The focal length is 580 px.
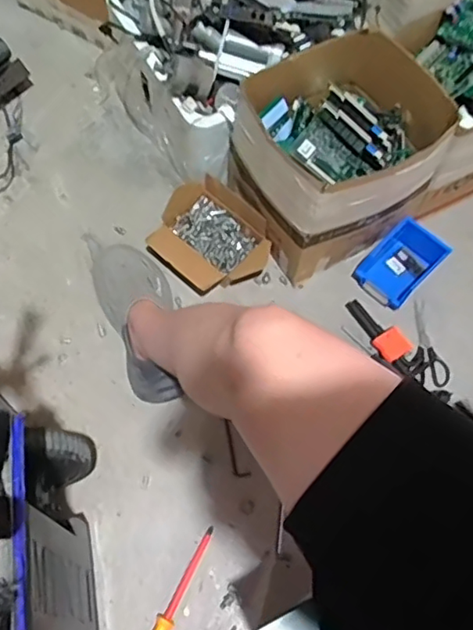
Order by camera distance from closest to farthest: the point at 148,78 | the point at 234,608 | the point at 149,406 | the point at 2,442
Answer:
the point at 2,442 < the point at 234,608 < the point at 149,406 < the point at 148,78

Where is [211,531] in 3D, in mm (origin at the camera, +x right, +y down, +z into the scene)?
(-40, 344, 906)

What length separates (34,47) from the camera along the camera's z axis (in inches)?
51.45

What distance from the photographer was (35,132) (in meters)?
1.208

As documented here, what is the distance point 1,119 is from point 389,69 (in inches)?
31.03

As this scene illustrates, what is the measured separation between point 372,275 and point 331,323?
11.4cm

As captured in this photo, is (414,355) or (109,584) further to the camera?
(414,355)

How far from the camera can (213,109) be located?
1.014 m

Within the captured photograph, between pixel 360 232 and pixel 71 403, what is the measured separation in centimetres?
58.8

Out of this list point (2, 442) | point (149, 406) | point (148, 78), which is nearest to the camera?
point (2, 442)

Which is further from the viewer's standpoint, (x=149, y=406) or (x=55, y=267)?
(x=55, y=267)

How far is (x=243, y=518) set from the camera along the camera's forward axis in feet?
3.009

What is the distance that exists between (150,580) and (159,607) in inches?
1.62

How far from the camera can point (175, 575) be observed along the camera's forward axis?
87.8 cm

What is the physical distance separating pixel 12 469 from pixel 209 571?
1.370 ft

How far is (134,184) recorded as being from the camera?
118.7 centimetres

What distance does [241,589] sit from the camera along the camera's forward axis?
34.24 inches

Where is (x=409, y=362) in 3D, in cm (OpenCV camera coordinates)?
(30.1, 8.3, 102.1)

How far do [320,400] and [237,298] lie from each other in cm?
59.4

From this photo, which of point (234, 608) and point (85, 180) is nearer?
point (234, 608)

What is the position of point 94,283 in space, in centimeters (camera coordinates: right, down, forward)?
(-26.7, -5.9, 108.0)

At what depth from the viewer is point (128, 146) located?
3.993 ft

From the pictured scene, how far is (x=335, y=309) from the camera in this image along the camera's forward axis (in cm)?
107.6
